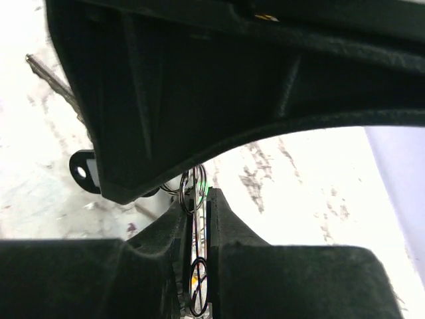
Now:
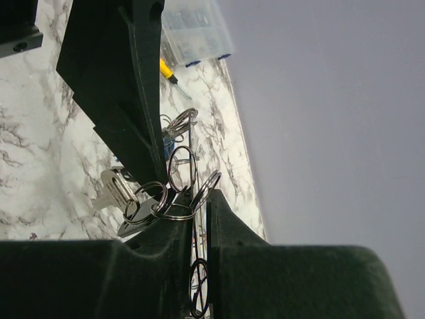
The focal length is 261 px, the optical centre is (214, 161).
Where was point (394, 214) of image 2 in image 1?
out of view
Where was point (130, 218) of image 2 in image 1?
moved
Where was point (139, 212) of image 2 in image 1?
moved
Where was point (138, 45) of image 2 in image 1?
moved
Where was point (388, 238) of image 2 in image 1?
out of view
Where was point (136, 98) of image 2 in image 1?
moved
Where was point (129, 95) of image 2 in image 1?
moved
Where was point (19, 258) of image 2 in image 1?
on the gripper
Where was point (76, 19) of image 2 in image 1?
moved
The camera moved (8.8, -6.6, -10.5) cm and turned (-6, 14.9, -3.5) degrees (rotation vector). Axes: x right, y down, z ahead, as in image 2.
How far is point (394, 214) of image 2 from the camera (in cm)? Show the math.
Same point in image 1: out of view, so can't triangulate
Depth ≈ 50.2 cm
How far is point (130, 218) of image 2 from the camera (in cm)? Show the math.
Same point in image 1: it moved, so can't triangulate
Depth ≈ 12.6 cm
